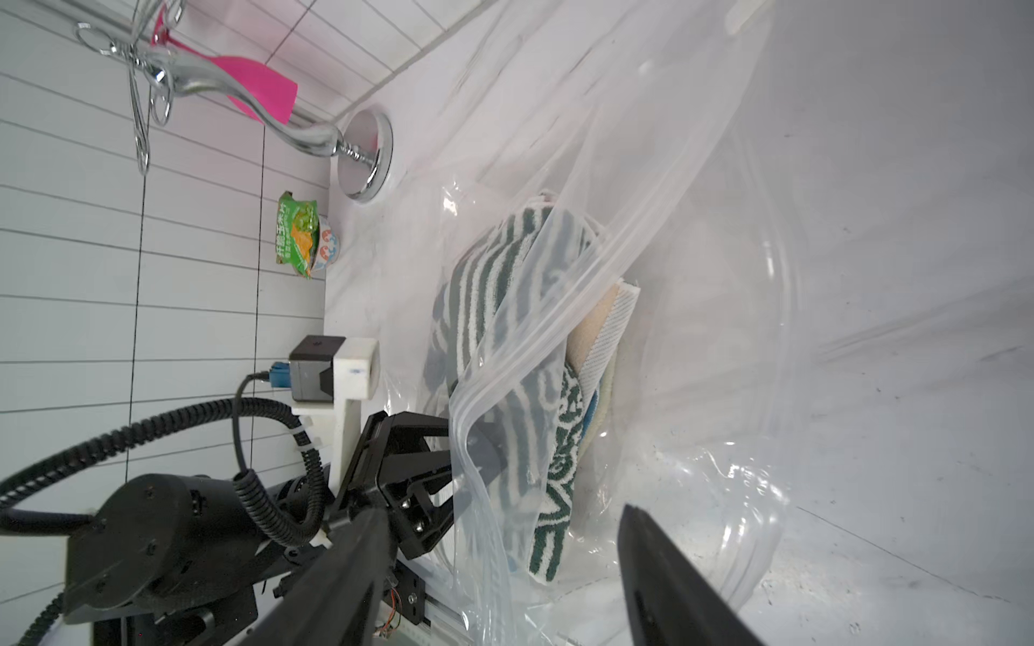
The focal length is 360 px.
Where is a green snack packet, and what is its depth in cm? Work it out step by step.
Pixel: (296, 213)
Opposite edges: (277, 232), (316, 236)
Span in pixels = sqrt((316 - 277)^2 + (236 - 232)^2) = 39 px
Real span: about 7.3 cm
Depth = focal length * real span / span in pixels = 360 * 7.3 / 39 = 67.4 cm
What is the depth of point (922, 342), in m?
0.230
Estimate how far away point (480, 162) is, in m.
0.489
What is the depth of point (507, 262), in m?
0.281
